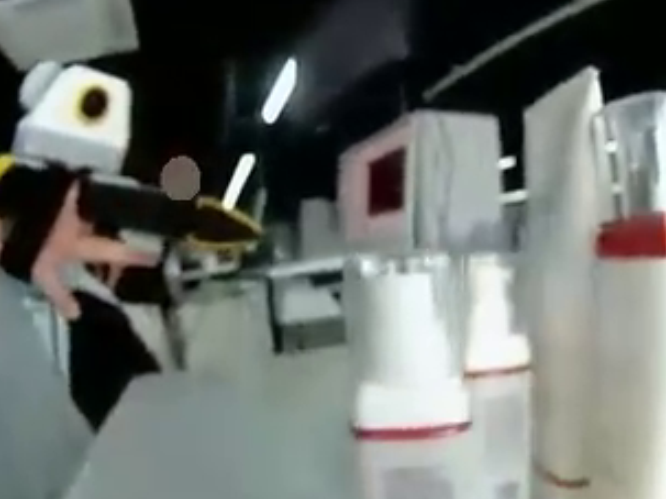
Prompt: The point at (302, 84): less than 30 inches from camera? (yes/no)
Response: No.

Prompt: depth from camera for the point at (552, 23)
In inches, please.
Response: 121.3

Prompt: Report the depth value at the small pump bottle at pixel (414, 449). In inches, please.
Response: 3.6

